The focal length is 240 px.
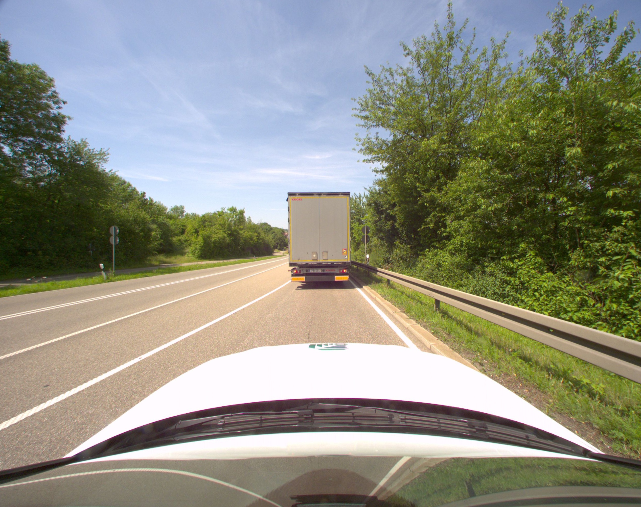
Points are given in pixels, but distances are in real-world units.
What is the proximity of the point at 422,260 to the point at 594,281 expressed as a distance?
733 cm

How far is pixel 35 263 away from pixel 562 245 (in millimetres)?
28736

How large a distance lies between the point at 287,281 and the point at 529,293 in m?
9.68

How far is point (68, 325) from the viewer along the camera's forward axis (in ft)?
17.0

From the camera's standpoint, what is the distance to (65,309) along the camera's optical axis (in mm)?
6685

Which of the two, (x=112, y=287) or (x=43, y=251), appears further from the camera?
(x=43, y=251)

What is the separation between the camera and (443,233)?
32.6ft

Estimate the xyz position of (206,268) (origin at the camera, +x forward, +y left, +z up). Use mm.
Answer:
(25063, 12351, -1667)

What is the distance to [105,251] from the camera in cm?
2420

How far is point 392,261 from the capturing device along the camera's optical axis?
16.8 m

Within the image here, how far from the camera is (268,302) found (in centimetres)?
733

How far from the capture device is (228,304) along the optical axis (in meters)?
7.08

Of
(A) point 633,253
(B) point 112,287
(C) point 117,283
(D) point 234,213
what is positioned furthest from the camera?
(D) point 234,213

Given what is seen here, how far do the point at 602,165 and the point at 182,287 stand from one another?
533 inches

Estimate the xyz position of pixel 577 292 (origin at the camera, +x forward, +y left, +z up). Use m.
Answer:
(4.82, -5.07, -0.81)

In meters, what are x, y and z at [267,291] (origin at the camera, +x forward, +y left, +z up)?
(9.38, 2.25, -1.54)

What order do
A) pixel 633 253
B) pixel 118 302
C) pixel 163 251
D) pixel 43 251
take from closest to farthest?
pixel 633 253, pixel 118 302, pixel 43 251, pixel 163 251

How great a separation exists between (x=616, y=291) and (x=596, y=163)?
271 centimetres

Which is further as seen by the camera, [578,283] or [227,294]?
[227,294]

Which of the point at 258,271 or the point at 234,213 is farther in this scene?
the point at 234,213

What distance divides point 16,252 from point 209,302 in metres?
19.2

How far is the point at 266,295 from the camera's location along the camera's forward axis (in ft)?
28.5

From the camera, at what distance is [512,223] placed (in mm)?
6691
